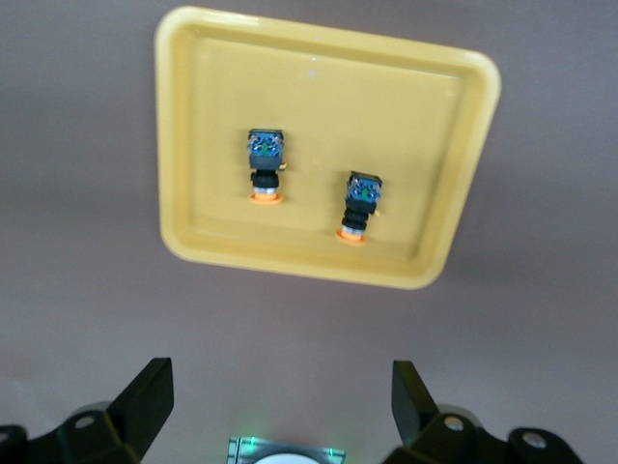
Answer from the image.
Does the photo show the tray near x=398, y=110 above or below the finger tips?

Above

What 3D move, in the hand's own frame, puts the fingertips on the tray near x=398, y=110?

Right 10.7 centimeters; up 16.4 centimeters; forward 26.0 centimeters

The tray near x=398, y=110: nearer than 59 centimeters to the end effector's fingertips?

Yep

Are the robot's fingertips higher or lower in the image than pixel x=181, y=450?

Higher

